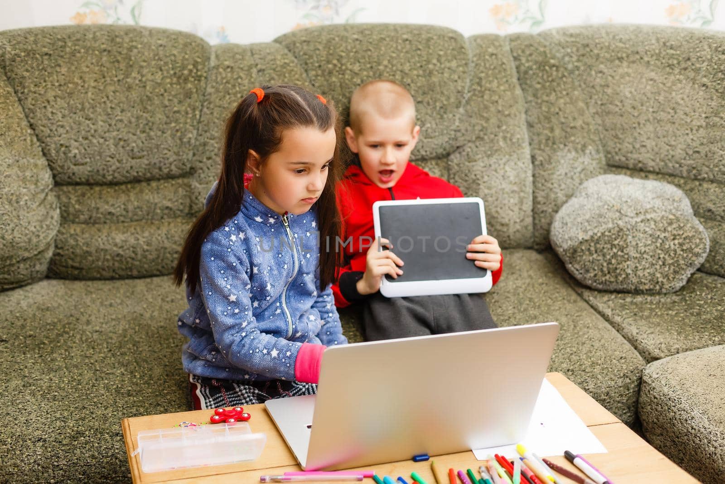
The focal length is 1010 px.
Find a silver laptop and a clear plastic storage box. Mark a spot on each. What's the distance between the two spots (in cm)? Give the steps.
Silver laptop: at (418, 397), depth ≈ 131.2 cm
Clear plastic storage box: at (198, 446), depth ≈ 136.6 cm
Offset across the image ≈ 30.4 cm
Depth offset = 136.6 − 131.2 = 5.4 cm
Total distance = √(offset across the image² + depth offset²) = √(30.4² + 5.4²) = 30.9 cm
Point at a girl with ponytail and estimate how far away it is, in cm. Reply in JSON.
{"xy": [264, 255], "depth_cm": 163.8}
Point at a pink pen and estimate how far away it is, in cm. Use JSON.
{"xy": [333, 472], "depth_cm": 133.5}
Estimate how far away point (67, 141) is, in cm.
208.1
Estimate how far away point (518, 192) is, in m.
2.311
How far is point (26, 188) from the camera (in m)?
2.029
